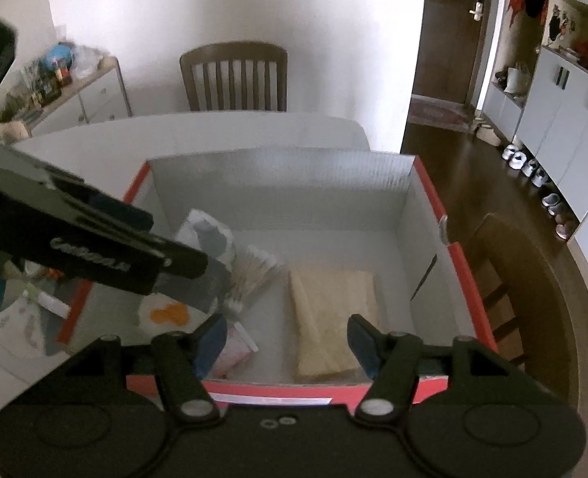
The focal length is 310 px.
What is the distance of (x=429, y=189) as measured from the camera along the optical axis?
247 millimetres

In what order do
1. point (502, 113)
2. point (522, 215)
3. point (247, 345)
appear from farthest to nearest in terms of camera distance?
point (502, 113) > point (522, 215) > point (247, 345)

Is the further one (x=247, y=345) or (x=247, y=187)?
(x=247, y=187)

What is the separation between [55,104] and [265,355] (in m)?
1.151

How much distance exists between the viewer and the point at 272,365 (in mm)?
248

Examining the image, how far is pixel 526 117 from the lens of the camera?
65.10 inches

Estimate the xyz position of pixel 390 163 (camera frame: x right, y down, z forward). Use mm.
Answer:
(95, -75, 285)

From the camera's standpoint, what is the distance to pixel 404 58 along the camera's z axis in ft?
3.284

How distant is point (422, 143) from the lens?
1.977m

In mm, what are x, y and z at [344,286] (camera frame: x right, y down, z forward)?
(45, 42, 270)

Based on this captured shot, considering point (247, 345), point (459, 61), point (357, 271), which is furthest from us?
point (459, 61)

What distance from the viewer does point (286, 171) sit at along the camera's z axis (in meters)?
0.297

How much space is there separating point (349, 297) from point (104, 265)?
0.207 metres

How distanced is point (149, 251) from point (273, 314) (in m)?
0.182

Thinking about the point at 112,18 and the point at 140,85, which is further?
the point at 140,85

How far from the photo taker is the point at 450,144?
1991 millimetres

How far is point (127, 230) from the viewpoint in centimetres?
11.9

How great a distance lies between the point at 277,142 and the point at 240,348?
1.179 feet

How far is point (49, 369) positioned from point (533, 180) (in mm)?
2530

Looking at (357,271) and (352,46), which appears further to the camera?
(352,46)

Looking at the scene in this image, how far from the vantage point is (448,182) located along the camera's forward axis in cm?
168.4

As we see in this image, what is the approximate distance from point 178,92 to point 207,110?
6.84 inches

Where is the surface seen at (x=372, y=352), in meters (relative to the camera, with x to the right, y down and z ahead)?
(0.028, 0.040, 0.100)
